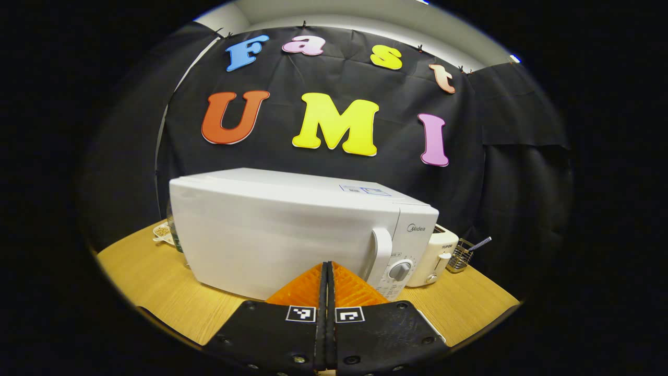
The camera sees pixel (340, 89) at a depth of 593 millimeters.
From the lens, pixel (307, 290) is about 97 millimeters away.
As the crow flies, pixel (390, 103) to pixel (218, 190) is 747 millimeters.
